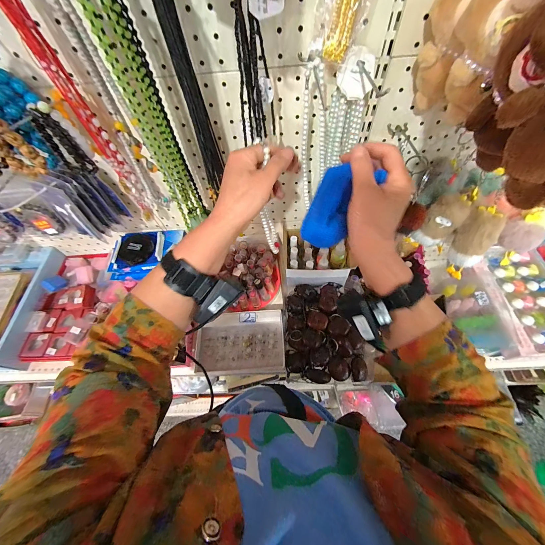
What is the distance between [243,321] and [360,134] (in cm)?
41.3

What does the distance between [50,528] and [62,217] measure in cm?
46.5

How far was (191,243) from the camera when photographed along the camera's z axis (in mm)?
295

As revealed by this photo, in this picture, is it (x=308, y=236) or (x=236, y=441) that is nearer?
(x=236, y=441)

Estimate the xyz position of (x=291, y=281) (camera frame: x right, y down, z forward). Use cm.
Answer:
(4.8, 2.2, 62.1)

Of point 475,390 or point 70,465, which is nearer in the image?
point 70,465

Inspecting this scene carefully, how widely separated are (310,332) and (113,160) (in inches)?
18.38

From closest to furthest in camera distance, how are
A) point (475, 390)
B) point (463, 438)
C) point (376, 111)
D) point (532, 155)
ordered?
point (532, 155)
point (463, 438)
point (475, 390)
point (376, 111)

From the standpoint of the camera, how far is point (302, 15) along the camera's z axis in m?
0.285

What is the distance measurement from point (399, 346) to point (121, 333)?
1.056ft

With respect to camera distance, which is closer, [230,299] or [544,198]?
[544,198]

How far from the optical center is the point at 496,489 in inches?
7.84

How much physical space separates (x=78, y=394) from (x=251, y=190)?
0.269 metres

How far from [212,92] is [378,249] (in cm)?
30.8

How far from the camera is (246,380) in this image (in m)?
0.682

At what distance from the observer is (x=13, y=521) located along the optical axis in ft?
0.531

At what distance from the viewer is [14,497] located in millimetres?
175

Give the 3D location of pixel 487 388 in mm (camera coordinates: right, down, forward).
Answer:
(230, 124, 271)

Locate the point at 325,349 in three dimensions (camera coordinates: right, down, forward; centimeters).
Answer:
(11.0, 16.2, 52.9)

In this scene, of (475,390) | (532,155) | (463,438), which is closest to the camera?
(532,155)

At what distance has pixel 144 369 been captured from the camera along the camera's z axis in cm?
29.7

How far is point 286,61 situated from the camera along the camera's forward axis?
32.2 centimetres

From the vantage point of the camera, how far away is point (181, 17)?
0.930ft
